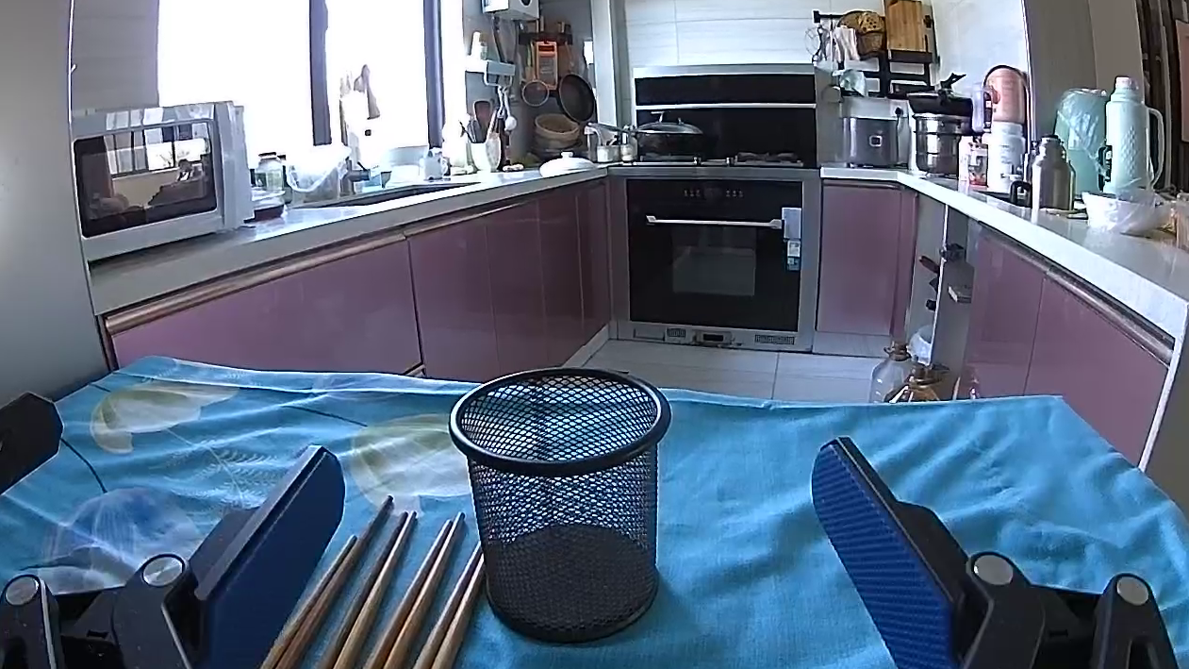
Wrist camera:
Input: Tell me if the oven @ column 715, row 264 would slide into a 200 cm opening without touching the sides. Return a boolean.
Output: true
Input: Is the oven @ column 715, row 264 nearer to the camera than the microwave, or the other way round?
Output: the microwave
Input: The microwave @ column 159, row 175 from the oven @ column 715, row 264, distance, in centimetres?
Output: 209 cm
